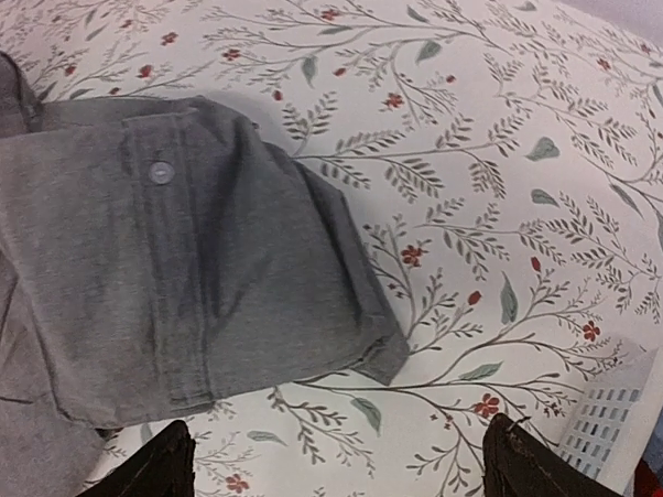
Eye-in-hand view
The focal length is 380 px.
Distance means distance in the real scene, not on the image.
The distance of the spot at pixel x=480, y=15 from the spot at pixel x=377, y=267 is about 24.7 centimeters.
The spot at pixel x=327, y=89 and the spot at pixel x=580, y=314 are 23.9 centimeters apart.
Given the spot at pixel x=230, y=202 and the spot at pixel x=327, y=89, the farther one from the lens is the spot at pixel x=327, y=89.
